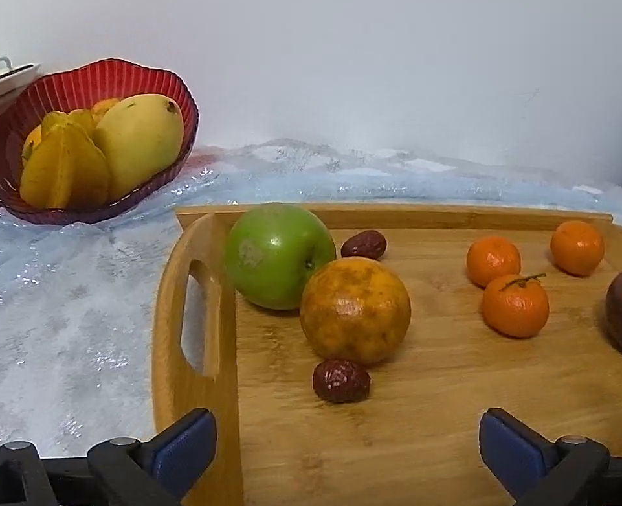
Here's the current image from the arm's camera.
direct distance the spot at pixel [43, 433]–the cloth-covered tabletop @ [30, 330]:
87 millimeters
the green apple @ [276, 255] observed depth:
242 millimeters
the red bowl @ [30, 103] → the mango @ [140, 135] length:
185 millimeters
depth to the spot at pixel [182, 184]:
389 millimeters
3D dist the green apple @ [276, 255] to the spot at pixel [355, 87]:
452 millimeters
camera depth of the red bowl @ [30, 103]:
436 millimeters
the cloth-covered tabletop @ [30, 330] z-depth:
260 millimeters
measured depth of the spot at pixel [355, 87]:
627 millimeters
